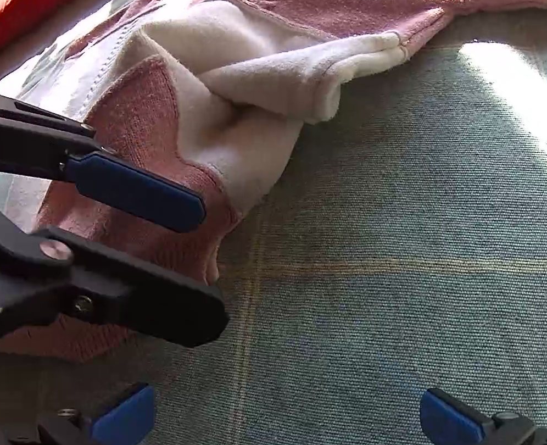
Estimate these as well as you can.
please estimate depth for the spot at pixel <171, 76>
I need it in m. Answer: roughly 0.182 m
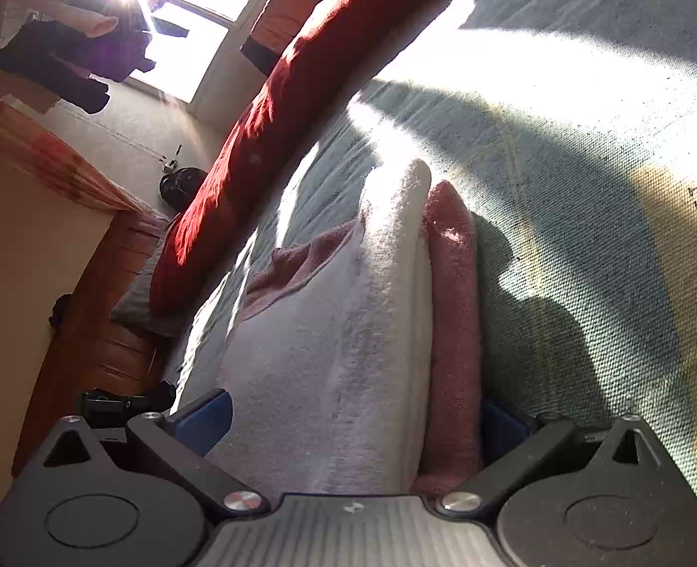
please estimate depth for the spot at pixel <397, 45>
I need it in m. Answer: roughly 0.491 m
